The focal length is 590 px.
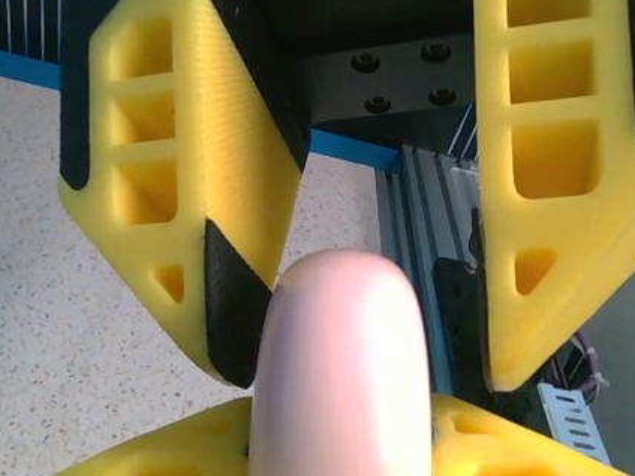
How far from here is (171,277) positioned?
0.286ft

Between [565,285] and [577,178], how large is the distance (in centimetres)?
1.9

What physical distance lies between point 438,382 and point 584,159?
40.4cm

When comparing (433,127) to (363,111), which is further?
(433,127)

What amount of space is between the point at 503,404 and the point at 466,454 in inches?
15.84

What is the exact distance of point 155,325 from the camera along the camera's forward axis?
429mm

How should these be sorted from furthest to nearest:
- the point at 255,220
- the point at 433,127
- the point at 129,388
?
the point at 433,127 > the point at 129,388 > the point at 255,220

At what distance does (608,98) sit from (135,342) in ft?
1.28

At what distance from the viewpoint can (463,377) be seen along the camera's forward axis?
46.0 cm

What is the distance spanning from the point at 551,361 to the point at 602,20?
48.7 cm

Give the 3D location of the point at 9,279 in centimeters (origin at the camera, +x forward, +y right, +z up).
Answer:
(42.7, -22.3, -3.0)

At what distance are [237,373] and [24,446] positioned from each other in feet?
1.02

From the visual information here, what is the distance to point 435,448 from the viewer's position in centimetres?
7.1

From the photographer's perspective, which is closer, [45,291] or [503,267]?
[503,267]

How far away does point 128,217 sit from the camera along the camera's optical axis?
9.1cm

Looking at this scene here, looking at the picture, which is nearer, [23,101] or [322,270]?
[322,270]

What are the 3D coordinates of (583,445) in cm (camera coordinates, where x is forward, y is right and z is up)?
(44.2, 20.3, -15.8)

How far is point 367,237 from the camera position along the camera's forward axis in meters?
0.57

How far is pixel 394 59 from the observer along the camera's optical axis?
5.09 inches

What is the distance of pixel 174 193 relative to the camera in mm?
95

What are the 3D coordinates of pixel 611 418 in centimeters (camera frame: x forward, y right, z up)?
(47.7, 24.3, -14.9)

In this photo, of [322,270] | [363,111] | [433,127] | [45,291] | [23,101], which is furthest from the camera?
[433,127]

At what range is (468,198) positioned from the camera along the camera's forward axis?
26.51 inches
